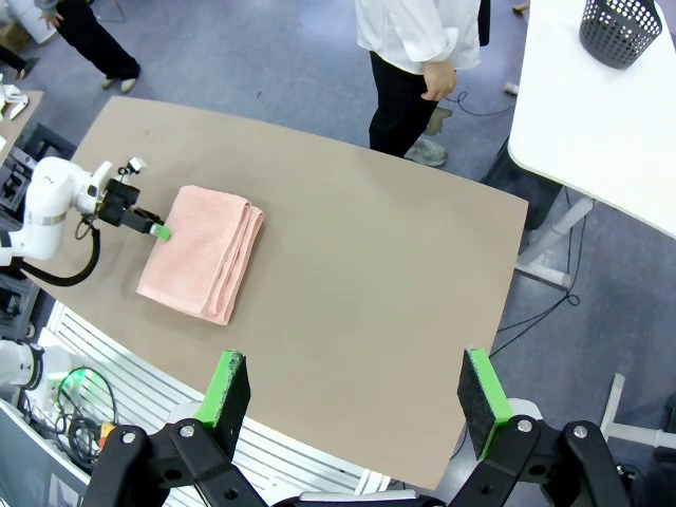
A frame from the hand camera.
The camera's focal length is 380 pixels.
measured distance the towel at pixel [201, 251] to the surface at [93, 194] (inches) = 9.8
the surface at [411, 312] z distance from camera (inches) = 27.3
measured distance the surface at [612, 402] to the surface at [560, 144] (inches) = 49.8
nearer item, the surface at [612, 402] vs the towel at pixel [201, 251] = towel at pixel [201, 251]
